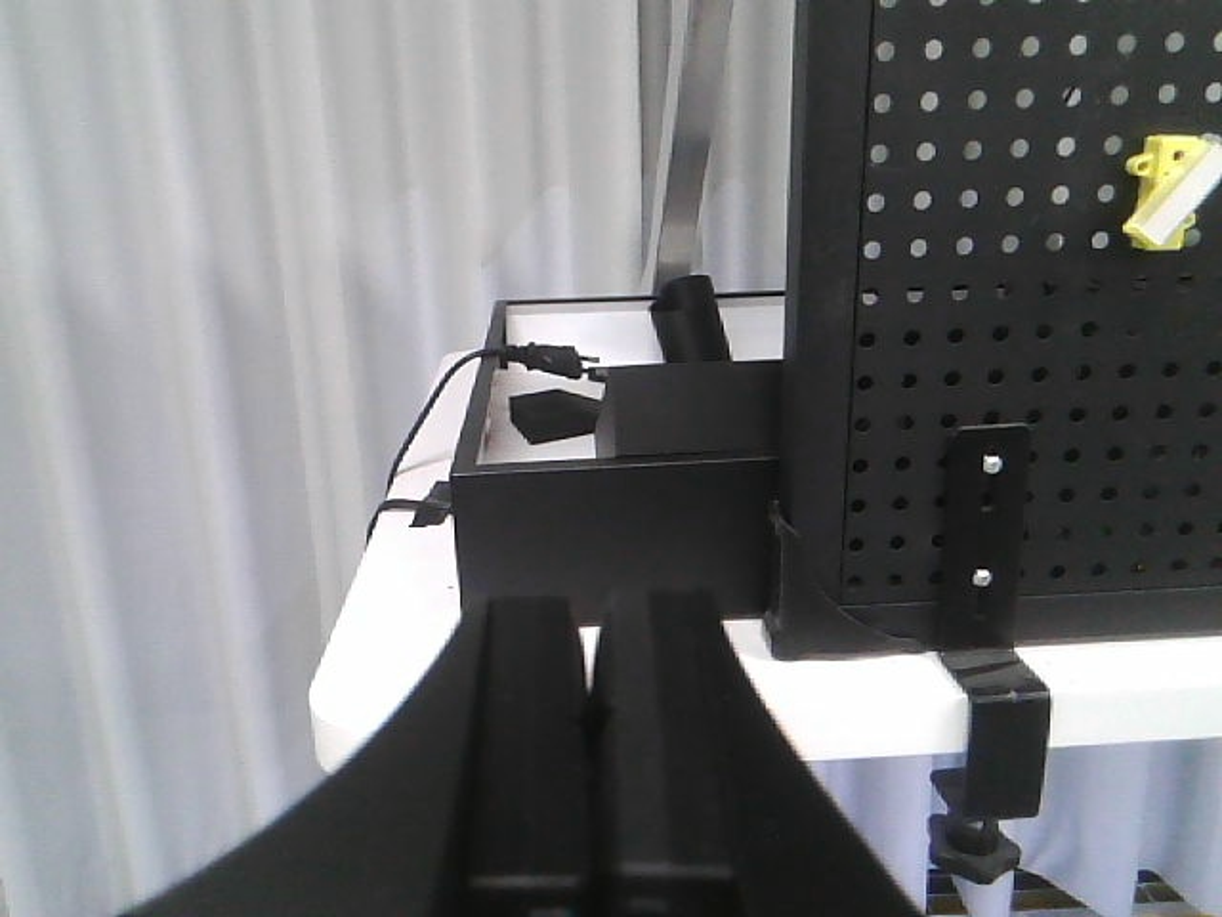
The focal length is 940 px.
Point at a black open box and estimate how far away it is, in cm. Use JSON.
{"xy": [611, 469], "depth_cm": 38.0}
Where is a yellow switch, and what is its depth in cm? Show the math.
Location: (1169, 188)
Edge pixels: (1172, 134), (1172, 249)
Size in the image = 249 − 134 = 115 px
Real size ≈ 3.8 cm
Depth = focal length × real size / size in the image = 940 × 3.8 / 115 = 31.1 cm
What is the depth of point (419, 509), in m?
0.527
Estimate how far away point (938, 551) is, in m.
0.361
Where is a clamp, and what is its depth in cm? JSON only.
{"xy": [995, 669], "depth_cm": 35.9}
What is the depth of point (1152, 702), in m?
0.355
